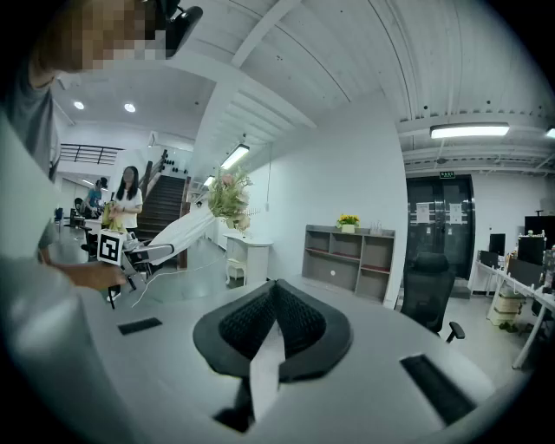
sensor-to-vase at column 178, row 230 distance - 0.29 meters
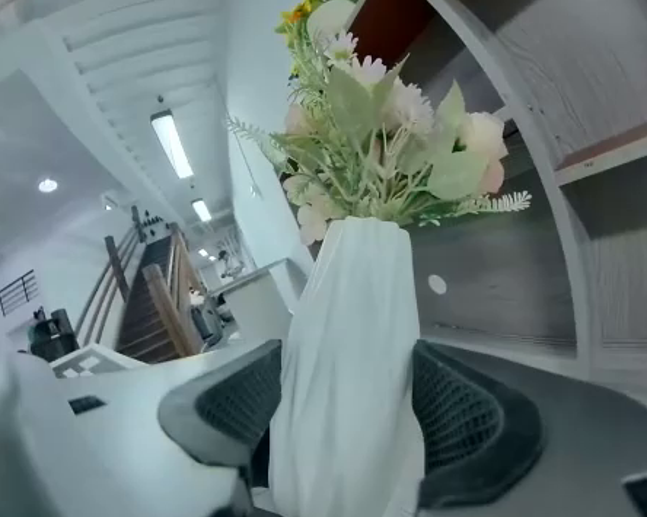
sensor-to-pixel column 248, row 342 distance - 1.04 meters
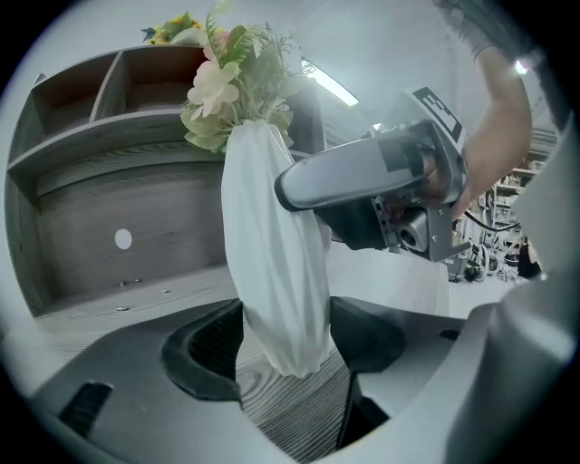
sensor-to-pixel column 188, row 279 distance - 0.27 meters
